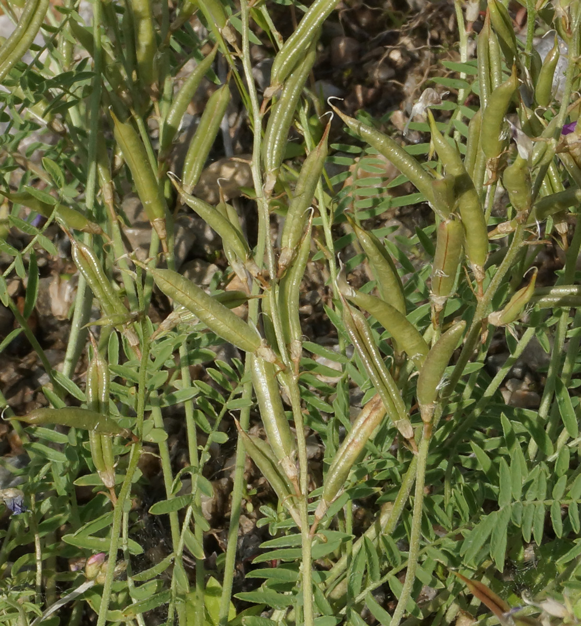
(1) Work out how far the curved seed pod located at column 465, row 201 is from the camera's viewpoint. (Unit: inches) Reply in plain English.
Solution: The curved seed pod located at column 465, row 201 lies at roughly 5.6 inches from the camera.
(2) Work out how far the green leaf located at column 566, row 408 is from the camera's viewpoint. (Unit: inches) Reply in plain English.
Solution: The green leaf located at column 566, row 408 lies at roughly 7.4 inches from the camera.
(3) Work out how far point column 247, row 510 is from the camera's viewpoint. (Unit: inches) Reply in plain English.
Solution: Point column 247, row 510 lies at roughly 9.4 inches from the camera.
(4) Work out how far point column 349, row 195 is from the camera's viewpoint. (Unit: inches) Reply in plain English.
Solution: Point column 349, row 195 lies at roughly 9.3 inches from the camera.
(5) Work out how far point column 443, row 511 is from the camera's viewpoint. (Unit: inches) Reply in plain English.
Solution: Point column 443, row 511 lies at roughly 7.6 inches from the camera.
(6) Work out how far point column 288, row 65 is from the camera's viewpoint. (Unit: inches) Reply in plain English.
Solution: Point column 288, row 65 lies at roughly 6.6 inches from the camera.
